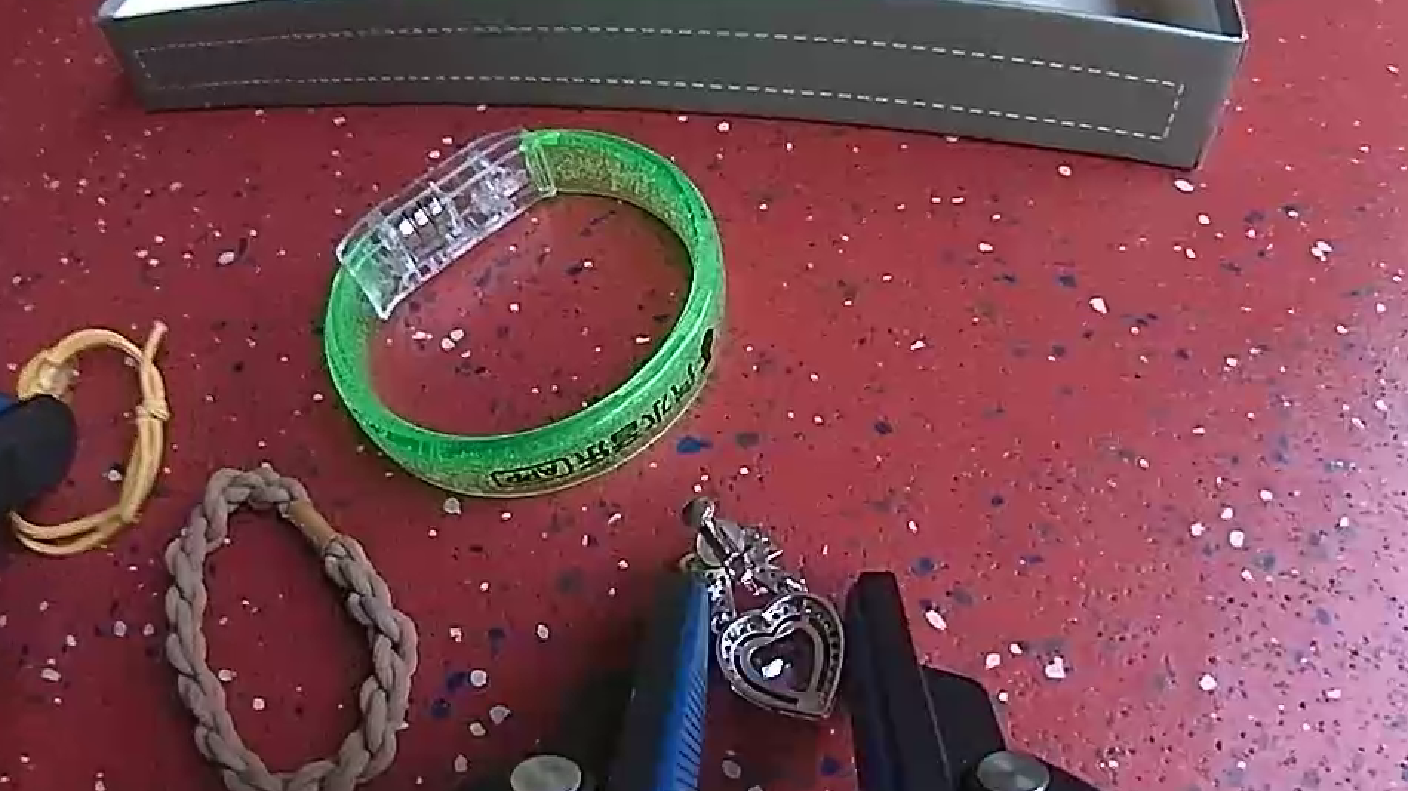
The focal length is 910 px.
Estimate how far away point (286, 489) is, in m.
0.143
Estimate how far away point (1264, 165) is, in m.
0.183
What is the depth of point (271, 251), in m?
0.183
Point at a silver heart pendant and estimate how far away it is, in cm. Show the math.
Location: (781, 651)
Endpoints: (779, 594), (779, 713)
Span in the image = 713 - 594 = 119 px
True span ≈ 1.7 cm
Depth = focal length · true span / span in the image = 910 · 1.7 / 119 = 13.0 cm
